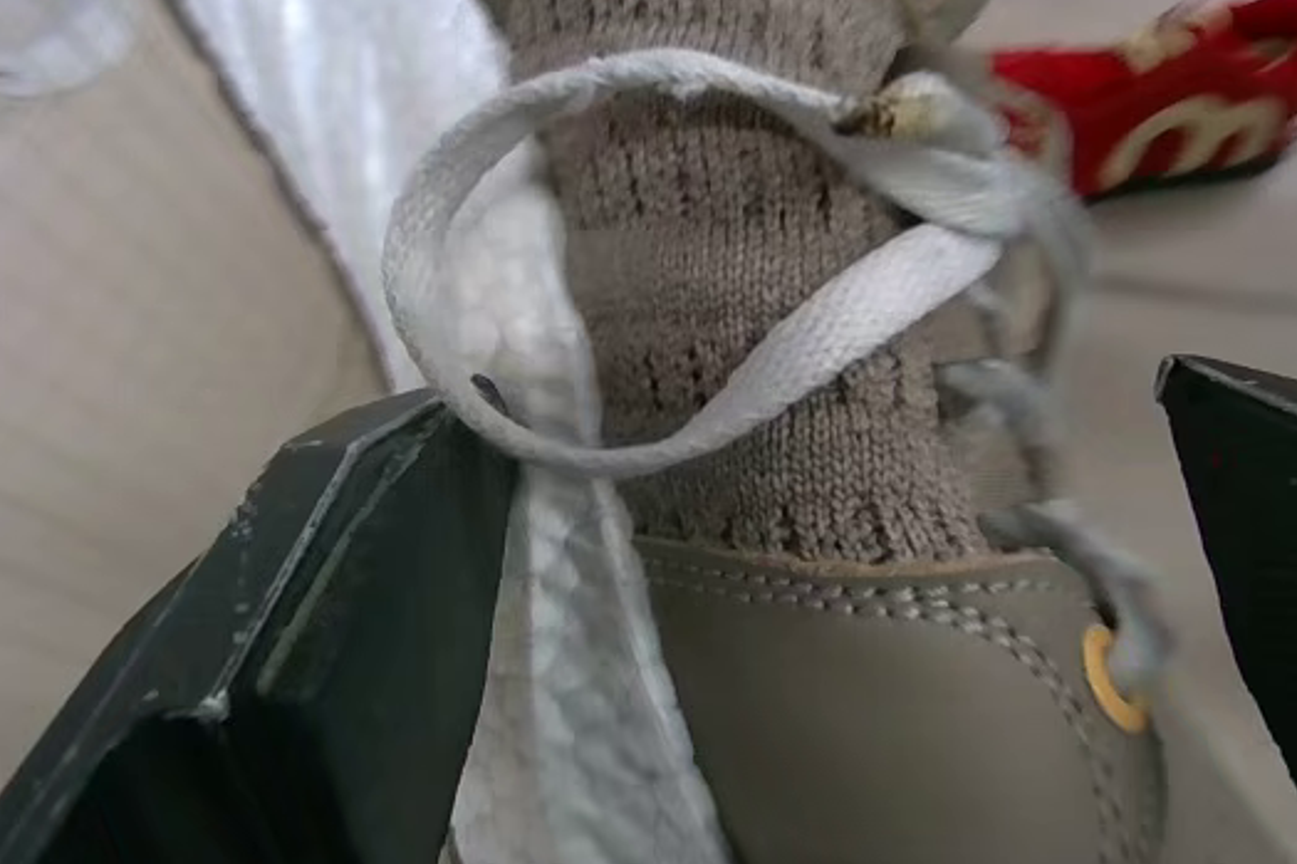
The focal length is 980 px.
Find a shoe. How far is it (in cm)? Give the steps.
Location: (1204, 100)
Edge pixels: (1164, 16), (1199, 181)
Size in the image = sqrt((1199 - 1164)**2 + (181 - 16)**2) = 169 px
Actual size ~ 6.4 cm
Distance = focal length * actual size / size in the image = 980 * 6.4 / 169 = 37.1 cm
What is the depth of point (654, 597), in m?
0.10
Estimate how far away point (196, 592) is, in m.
0.06
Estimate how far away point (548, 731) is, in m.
0.10
